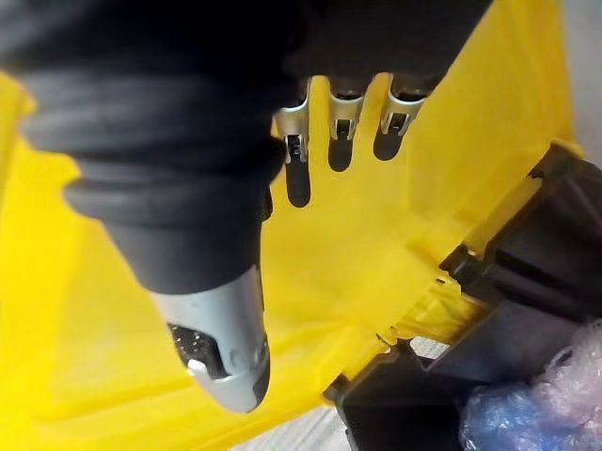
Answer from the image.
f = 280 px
In this image, the depth of the point at (326, 203) is roughly 8.8 in.
Along the camera's viewing axis, the point at (146, 225) is 2.2 in out.
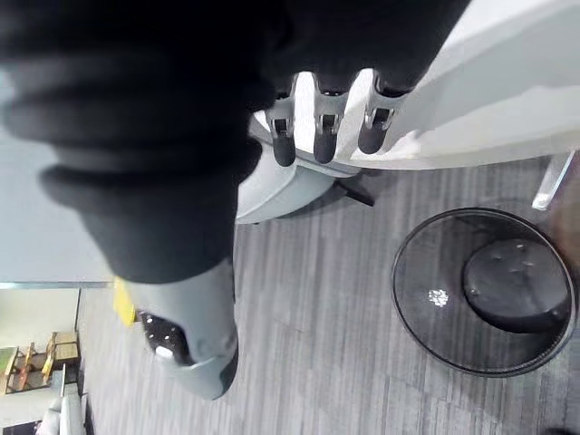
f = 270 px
In this image, the depth of the point at (517, 405) is roughly 19.3 in.
Along the camera's viewing axis, the point at (426, 369) is 24.5 in out.
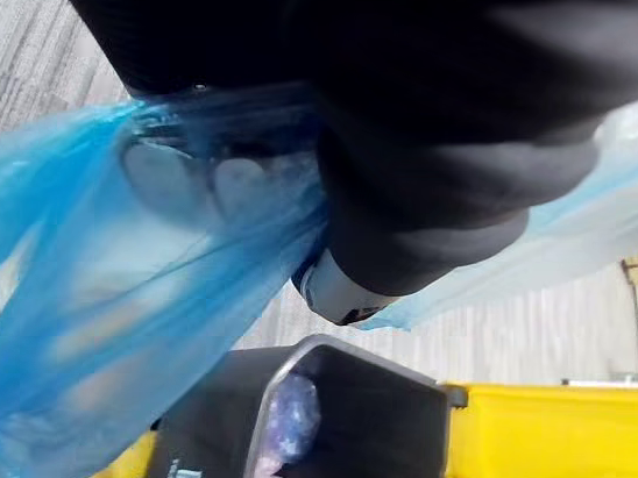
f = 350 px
In this image, the depth of the point at (205, 91) is roughly 3.4 in.
Along the camera's viewing axis, the point at (595, 179) is 5.7 in out.
